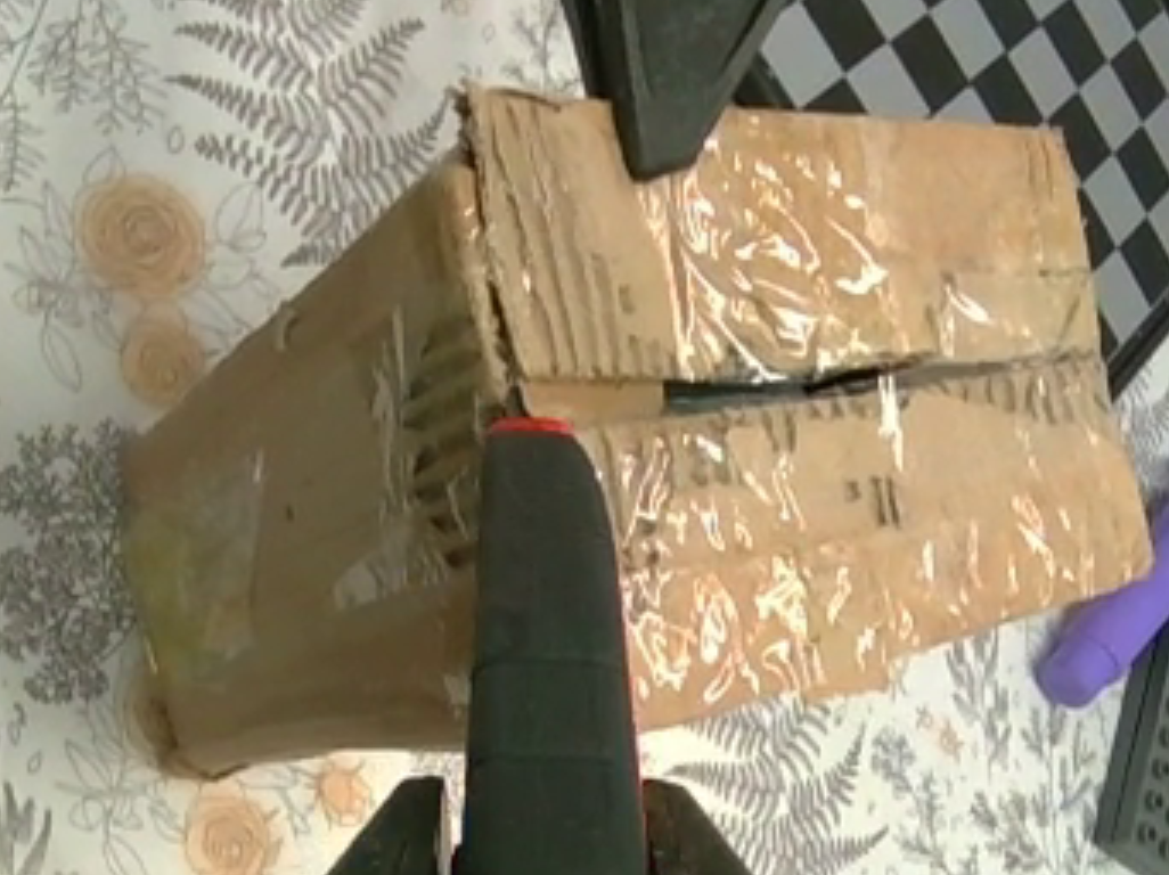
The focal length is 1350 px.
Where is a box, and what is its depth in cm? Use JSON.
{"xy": [815, 346], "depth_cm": 25.7}
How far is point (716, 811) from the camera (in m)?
0.497
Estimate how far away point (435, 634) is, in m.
0.242
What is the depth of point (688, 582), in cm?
23.0
